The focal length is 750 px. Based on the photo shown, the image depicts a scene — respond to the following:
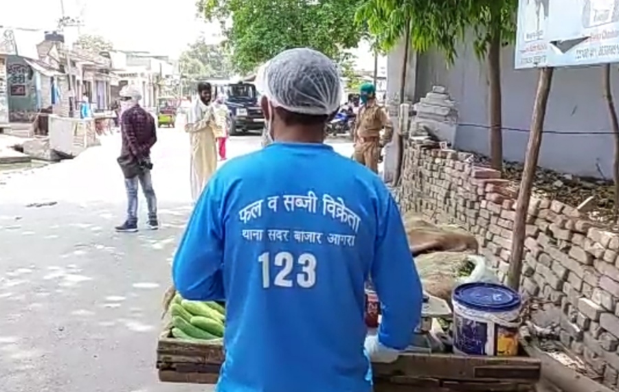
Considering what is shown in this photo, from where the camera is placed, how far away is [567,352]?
4211 mm

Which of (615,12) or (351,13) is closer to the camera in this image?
(615,12)

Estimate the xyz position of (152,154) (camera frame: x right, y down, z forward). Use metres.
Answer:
(-3.63, -0.96, 17.48)

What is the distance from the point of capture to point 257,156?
6.11ft

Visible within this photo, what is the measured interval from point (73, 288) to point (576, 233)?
3.92 metres

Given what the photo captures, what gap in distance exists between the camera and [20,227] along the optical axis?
8.68 meters

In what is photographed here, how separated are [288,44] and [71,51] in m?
15.3

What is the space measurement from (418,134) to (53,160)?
11.5 metres

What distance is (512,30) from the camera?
22.9 feet

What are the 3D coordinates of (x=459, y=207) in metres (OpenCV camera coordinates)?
(1.37, 0.11, 6.87)

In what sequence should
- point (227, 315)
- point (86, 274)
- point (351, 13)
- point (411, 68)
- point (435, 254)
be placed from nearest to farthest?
point (227, 315), point (435, 254), point (86, 274), point (411, 68), point (351, 13)

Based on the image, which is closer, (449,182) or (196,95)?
(449,182)

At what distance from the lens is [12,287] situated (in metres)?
6.14

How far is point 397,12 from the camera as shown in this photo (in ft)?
21.6

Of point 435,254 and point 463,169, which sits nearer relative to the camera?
point 435,254

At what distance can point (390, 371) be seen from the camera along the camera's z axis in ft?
8.29

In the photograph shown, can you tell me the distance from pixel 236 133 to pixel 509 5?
19.7m

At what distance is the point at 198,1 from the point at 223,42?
2401 millimetres

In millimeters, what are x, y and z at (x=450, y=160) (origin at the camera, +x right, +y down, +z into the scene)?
(1387, -352, 7422)

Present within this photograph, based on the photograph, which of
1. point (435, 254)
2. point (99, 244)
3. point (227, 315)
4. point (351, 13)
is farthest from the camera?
point (351, 13)

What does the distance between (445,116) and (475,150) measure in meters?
0.59

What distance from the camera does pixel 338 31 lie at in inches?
757

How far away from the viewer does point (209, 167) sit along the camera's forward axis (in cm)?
928
